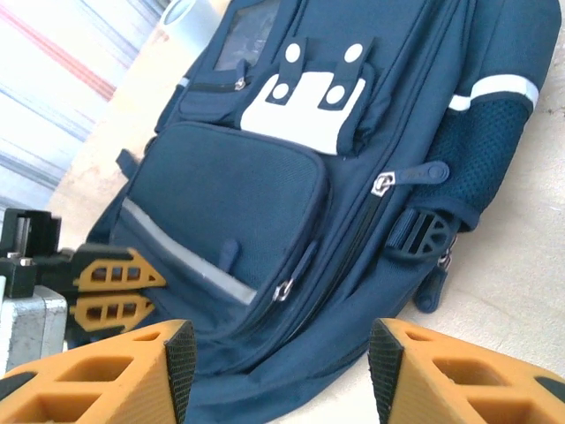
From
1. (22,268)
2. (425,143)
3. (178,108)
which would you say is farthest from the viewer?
(178,108)

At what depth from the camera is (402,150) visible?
0.212 meters

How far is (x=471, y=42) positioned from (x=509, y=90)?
0.155 feet

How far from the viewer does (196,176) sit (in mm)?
299

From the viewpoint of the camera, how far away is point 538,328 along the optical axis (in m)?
0.184

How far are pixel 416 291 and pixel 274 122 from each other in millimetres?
158

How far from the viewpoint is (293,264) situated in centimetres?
20.7

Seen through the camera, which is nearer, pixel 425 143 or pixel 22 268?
pixel 22 268

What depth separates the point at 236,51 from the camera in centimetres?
36.6

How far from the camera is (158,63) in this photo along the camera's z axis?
0.640m

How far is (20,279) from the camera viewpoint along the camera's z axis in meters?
0.167

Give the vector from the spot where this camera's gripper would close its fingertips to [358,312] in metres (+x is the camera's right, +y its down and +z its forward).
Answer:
(0.042, 0.022, 0.097)

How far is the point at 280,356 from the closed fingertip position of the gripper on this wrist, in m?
0.115

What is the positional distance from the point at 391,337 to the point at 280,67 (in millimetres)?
266

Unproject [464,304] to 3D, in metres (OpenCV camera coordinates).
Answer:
(0.111, 0.057, 0.208)

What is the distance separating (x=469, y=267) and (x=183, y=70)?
52.0 cm

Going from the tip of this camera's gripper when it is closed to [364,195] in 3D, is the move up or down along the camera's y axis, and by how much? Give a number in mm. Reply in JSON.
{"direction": "up", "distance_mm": 42}

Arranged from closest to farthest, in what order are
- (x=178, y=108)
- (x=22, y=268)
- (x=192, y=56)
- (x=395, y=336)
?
1. (x=395, y=336)
2. (x=22, y=268)
3. (x=178, y=108)
4. (x=192, y=56)

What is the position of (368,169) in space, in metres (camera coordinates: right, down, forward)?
(0.055, -0.025, 0.216)

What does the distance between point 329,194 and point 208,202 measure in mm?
103

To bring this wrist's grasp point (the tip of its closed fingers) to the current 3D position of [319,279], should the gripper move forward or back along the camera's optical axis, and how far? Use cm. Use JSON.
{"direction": "forward", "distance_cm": 11.1}

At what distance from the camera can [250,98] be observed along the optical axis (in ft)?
1.008

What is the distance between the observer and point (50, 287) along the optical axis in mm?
210

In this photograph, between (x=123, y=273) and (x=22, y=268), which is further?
(x=123, y=273)

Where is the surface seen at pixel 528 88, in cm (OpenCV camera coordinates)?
(13.8, -6.7, 19.2)

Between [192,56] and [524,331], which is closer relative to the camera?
[524,331]

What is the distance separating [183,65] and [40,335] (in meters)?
0.515
